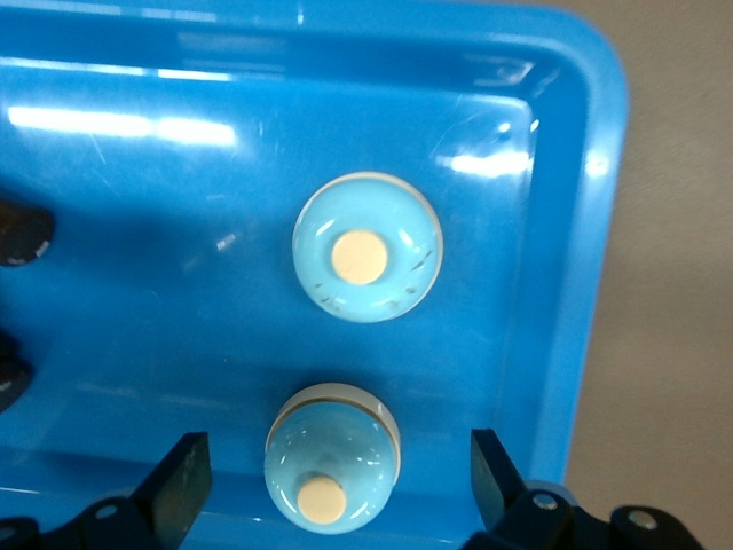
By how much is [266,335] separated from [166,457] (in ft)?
0.287

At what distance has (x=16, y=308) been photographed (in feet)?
0.708

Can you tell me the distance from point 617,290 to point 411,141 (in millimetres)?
114

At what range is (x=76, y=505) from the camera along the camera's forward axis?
0.229 metres

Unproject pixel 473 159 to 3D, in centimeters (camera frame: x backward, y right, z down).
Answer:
(-19.1, 4.5, -5.0)

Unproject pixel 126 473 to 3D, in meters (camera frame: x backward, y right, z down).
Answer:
(-0.231, -0.128, 0.104)

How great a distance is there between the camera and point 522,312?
19.3 centimetres

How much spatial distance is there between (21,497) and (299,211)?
0.212m

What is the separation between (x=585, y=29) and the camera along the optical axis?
0.152 metres

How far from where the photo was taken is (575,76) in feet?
0.518

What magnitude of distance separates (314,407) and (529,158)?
0.143 m

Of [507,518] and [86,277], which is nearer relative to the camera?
[507,518]

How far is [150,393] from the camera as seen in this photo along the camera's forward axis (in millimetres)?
221

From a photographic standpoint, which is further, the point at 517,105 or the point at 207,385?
the point at 207,385

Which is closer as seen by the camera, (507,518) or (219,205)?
(507,518)

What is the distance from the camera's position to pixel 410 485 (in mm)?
222

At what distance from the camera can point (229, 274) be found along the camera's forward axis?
0.678ft

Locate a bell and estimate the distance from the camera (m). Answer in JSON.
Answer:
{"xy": [331, 460], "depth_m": 0.182}
